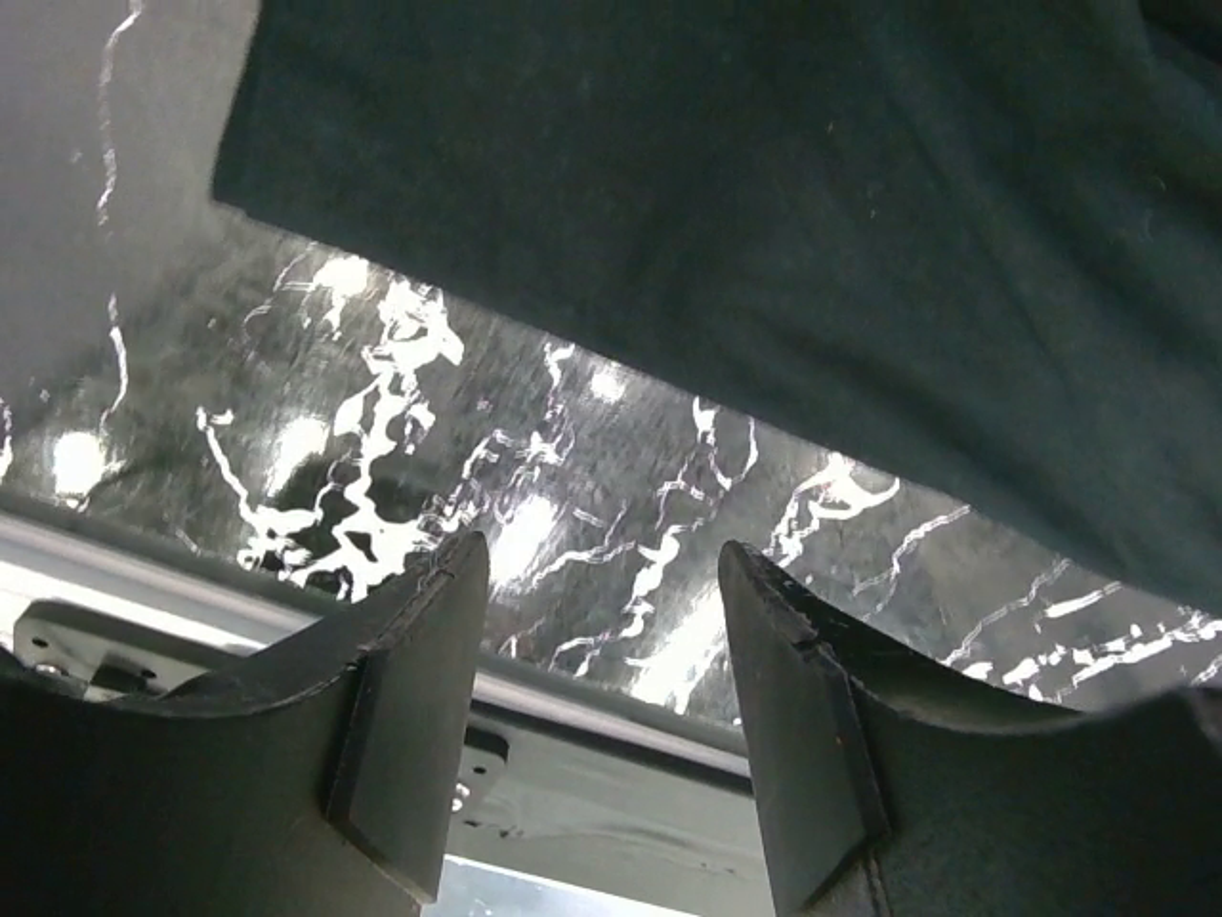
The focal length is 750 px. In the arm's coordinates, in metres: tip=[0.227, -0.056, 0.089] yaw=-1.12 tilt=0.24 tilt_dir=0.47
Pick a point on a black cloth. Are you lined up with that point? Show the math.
Black cloth: pixel (913, 230)
Spot straight below the gripper: (610, 365)
Offset right in the picture ~ 0.075 m
Offset up in the picture ~ 0.043 m
Picture right, in the arm's axes = (cos(yaw), sin(yaw)) = (cos(-1.12), sin(-1.12)) = (0.436, -0.900)
Picture up, in the arm's axes = (-sin(yaw), cos(yaw)) = (0.900, 0.436)
Move = offset right * picture right + offset up * picture up = 0.075 * (0.436, -0.900) + 0.043 * (0.900, 0.436) = (0.071, -0.049) m
Goal = tip + move = (0.227, -0.056) + (0.071, -0.049) = (0.298, -0.105) m
Distance to move = sqrt(0.071**2 + (-0.049)**2) = 0.086 m
Lined up (within 0.02 m)? 0.086 >= 0.02, so no
